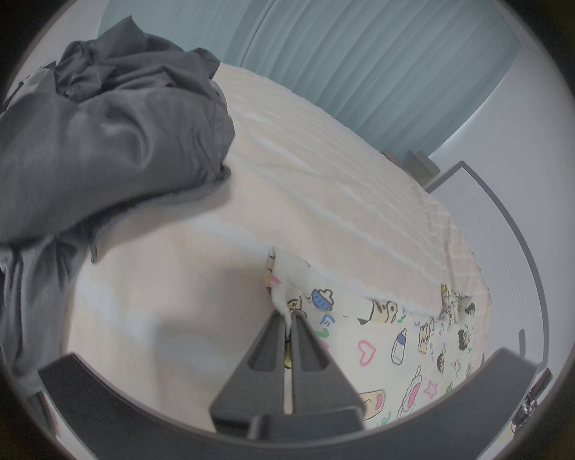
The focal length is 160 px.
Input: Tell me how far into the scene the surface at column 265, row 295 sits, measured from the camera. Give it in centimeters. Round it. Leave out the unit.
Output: 9
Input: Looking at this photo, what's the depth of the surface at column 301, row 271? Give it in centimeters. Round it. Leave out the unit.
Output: 11
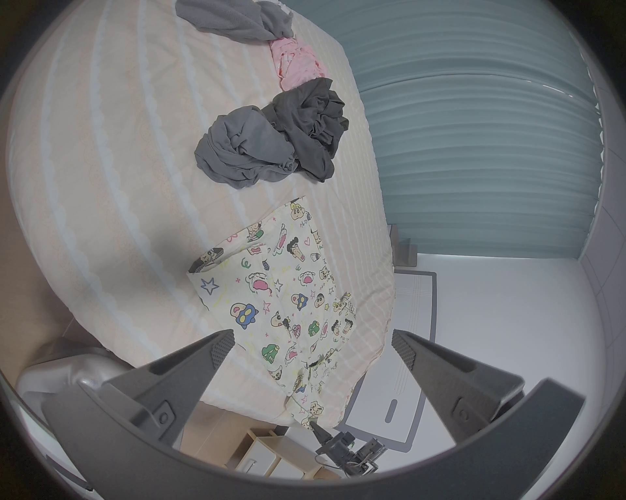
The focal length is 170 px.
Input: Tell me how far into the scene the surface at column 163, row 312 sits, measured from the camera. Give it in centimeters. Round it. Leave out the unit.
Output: 17
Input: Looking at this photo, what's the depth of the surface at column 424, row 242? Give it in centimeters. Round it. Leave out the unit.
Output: 167
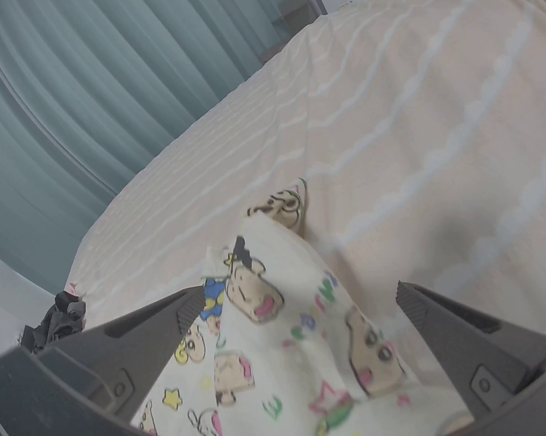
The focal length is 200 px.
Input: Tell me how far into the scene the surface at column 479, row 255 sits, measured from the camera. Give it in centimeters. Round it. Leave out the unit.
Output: 9
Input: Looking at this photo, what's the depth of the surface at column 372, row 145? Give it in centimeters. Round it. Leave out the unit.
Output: 18
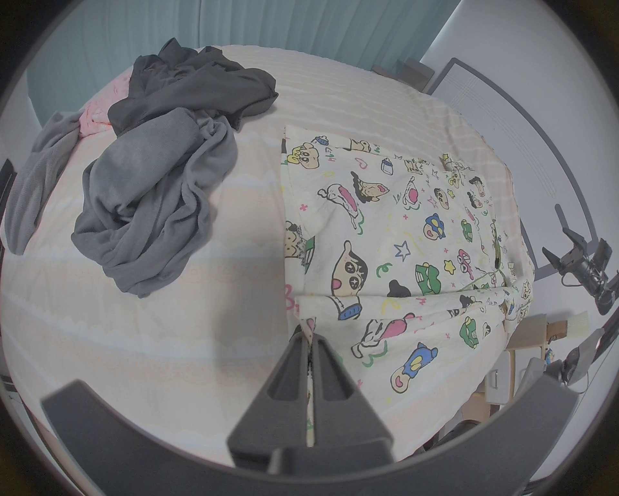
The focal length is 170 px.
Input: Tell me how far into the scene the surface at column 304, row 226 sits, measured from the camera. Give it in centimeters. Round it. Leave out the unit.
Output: 15
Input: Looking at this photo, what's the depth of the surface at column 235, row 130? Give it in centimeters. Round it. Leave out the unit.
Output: 19
